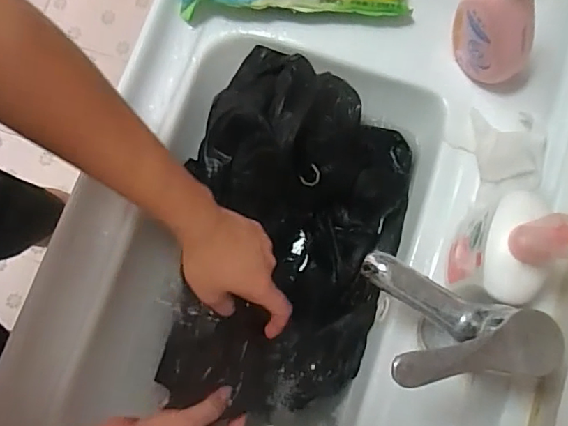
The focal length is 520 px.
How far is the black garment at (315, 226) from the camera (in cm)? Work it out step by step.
Edges: (299, 54), (241, 415)
Real size: about 39.3 cm
Size in the image = sqrt((299 - 241)^2 + (415 - 54)^2) = 366 px
Distance from the camera = focal length * real size / size in the image = 520 * 39.3 / 366 = 55.8 cm
